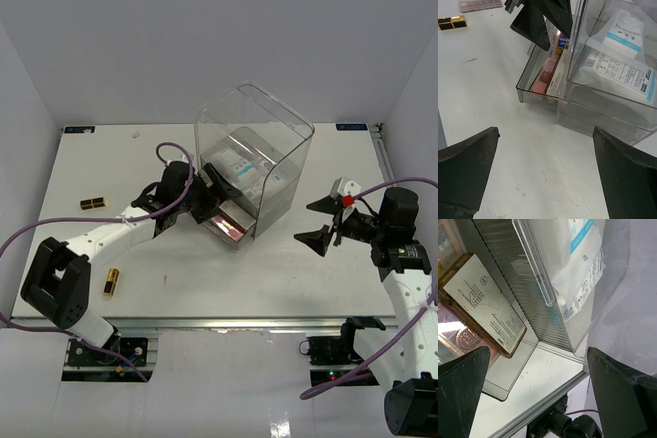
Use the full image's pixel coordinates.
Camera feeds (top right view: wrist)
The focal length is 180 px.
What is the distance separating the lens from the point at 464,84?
441 millimetres

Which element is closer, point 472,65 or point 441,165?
point 441,165

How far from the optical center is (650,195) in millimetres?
63

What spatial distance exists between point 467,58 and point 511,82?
14.3 centimetres

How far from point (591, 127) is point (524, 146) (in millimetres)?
144

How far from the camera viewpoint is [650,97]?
0.875 ft

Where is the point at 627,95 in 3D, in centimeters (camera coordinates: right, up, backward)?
(12.3, 2.2, -27.1)

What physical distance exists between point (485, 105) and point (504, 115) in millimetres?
52

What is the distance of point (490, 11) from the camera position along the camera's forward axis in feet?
1.874

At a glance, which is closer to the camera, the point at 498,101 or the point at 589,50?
the point at 589,50

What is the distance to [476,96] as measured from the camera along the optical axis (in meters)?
0.427

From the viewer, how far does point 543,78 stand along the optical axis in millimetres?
377

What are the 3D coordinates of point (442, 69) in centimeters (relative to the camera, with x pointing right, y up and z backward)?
(-26.6, 10.1, -45.9)

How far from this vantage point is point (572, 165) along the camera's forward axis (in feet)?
1.183

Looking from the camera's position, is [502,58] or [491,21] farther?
[491,21]

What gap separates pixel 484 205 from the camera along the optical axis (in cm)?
32.2

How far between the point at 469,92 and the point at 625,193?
421 mm

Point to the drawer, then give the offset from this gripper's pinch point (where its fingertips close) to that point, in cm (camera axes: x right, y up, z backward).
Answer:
(525, 77), offset (-4.1, 8.2, -20.7)
